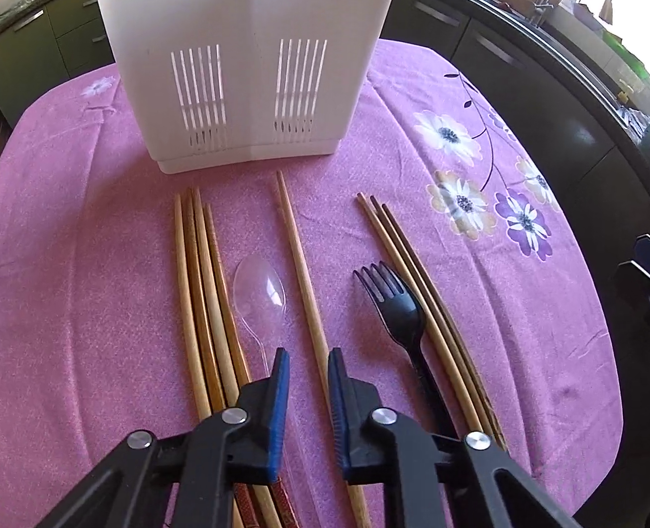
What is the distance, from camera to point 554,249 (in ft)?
0.747

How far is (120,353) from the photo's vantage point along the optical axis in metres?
0.136

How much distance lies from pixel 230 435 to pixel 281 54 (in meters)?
0.162

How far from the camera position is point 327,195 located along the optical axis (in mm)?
201

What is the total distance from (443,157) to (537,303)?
144 mm

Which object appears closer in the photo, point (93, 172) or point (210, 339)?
point (210, 339)

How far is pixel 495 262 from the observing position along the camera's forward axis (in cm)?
20.4

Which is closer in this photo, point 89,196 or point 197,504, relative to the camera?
point 197,504

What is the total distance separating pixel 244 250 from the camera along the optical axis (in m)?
0.174

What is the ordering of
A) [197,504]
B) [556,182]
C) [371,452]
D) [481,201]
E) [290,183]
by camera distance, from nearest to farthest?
[197,504], [371,452], [290,183], [481,201], [556,182]

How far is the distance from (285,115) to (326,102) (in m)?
0.026

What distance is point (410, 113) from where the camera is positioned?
26.3 centimetres

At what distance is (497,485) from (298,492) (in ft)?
0.371

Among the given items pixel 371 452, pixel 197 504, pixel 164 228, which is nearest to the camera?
pixel 197 504

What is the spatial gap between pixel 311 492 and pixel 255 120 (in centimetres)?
21.0

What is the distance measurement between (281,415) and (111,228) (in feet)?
0.549

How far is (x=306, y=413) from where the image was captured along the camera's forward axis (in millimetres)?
142

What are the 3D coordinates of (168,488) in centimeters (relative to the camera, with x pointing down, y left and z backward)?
(5.9, 4.1, -5.6)

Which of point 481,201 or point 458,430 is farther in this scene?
point 481,201

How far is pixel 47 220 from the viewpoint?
0.158 meters

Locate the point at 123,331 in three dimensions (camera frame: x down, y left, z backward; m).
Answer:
(0.037, 0.112, -0.141)

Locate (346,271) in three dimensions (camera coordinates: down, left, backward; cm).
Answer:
(0.4, -1.3, -18.0)

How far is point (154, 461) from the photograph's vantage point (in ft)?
0.185
